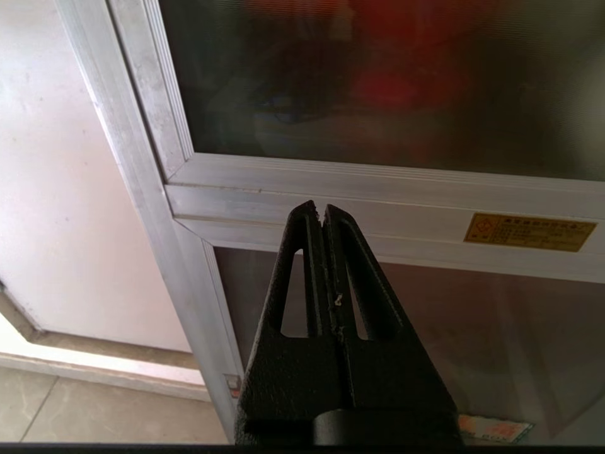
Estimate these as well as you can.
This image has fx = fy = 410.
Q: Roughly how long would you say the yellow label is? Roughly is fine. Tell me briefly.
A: That's around 0.09 meters.
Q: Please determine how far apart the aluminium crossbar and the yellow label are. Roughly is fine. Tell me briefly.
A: approx 0.09 meters
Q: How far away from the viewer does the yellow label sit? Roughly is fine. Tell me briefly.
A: The yellow label sits about 0.33 meters away.
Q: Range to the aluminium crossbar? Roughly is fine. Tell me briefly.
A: 0.33 meters from the camera.
